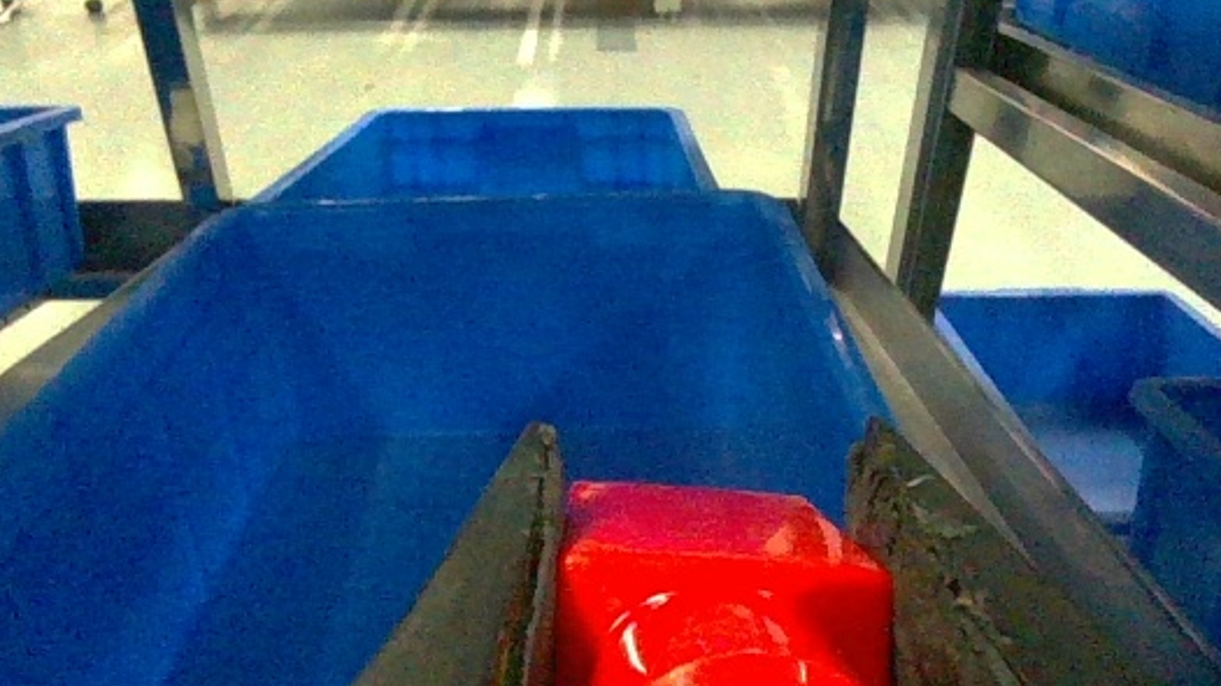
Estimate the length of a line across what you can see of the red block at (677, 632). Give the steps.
True span ≈ 2.9 cm
Edge pixels: (561, 632), (889, 632)
Span in the image = 889 - 561 = 328 px
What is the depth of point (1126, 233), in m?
0.64
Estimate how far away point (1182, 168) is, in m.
0.62
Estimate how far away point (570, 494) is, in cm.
9.4
